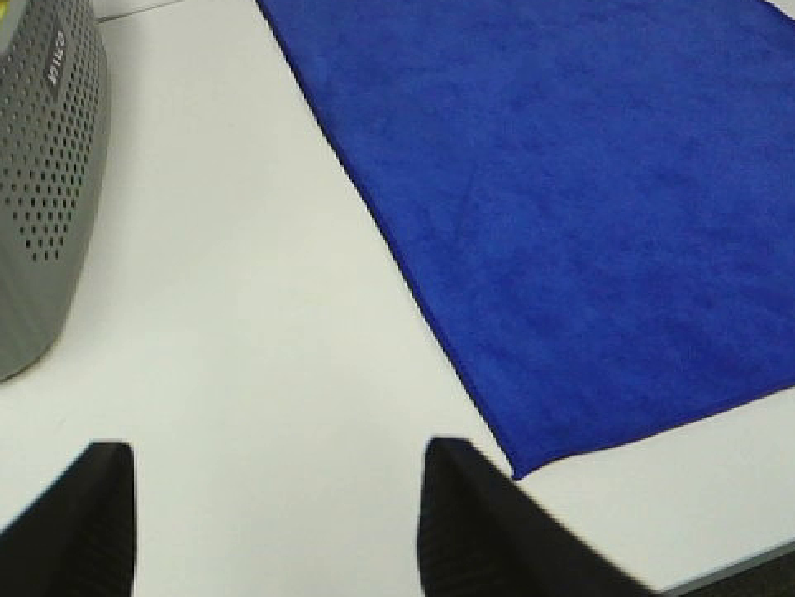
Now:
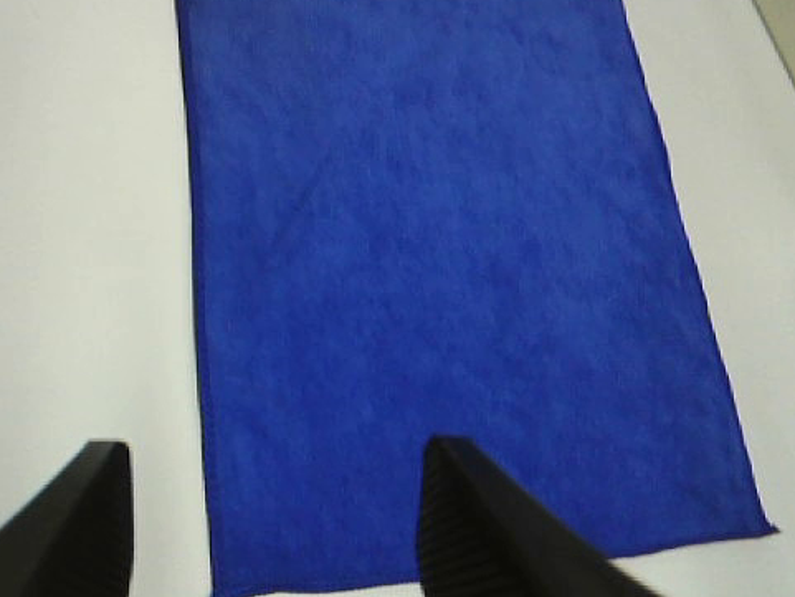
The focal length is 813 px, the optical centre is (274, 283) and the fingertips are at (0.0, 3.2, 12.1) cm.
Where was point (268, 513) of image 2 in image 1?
[534, 405]
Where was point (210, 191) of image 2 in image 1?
[394, 223]
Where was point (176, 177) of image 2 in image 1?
[366, 228]
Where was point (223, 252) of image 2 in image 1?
[420, 255]
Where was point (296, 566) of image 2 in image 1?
[576, 434]
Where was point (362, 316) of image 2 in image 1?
[554, 251]
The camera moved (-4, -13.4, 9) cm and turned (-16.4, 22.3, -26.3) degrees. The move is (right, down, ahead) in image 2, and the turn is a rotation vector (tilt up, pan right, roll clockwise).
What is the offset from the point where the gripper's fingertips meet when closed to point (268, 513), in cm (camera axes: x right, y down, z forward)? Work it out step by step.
Match in image 1: (534, 405)
Lens distortion: small
With the camera's turn undone = (534, 405) rotated by (16.4, -22.3, 26.3) degrees = (192, 203)
Disparity in y = 203 - 513 = -310 px
Pixels from centre = 203 - 283 = -80 px
Depth = (focal length × move down - pixels from centre × move ahead) / disparity = (813 × (-13.4) - (-80) × 9) / (-310) = (-10894.2 - (-720)) / (-310) = -10174.2 / (-310) = 32.8 cm
Right of the camera = (x - centre x) × depth / focal length = (268 - 274) × 32.8 / 813 = -0.2 cm
Down from the camera = (y - centre y) × depth / focal length = (513 - 283) × 32.8 / 813 = 9.3 cm
Offset = (right, down, depth) - fingertips = (-0.2, 9.3, 32.8) - (0.0, 3.2, 12.1) = (-0.2, 6.1, 20.7) cm
Between the fingers? no
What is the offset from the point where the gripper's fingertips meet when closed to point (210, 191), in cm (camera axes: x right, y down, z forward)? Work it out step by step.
Match in image 1: (394, 223)
Lens distortion: small
With the camera's turn undone = (394, 223) rotated by (16.4, -22.3, 26.3) degrees = (152, -29)
Disparity in y = -29 - 191 = -220 px
Pixels from centre = -29 - 283 = -312 px
Depth = (focal length × move down - pixels from centre × move ahead) / disparity = (813 × (-13.4) - (-312) × 9) / (-220) = (-10894.2 - (-2808)) / (-220) = -8086.2 / (-220) = 36.8 cm
Right of the camera = (x - centre x) × depth / focal length = (210 - 274) × 36.8 / 813 = -2.9 cm
Down from the camera = (y - centre y) × depth / focal length = (191 - 283) × 36.8 / 813 = -4.2 cm
Offset = (right, down, depth) - fingertips = (-2.9, -4.2, 36.8) - (0.0, 3.2, 12.1) = (-2.9, -7.4, 24.7) cm
Between the fingers? no
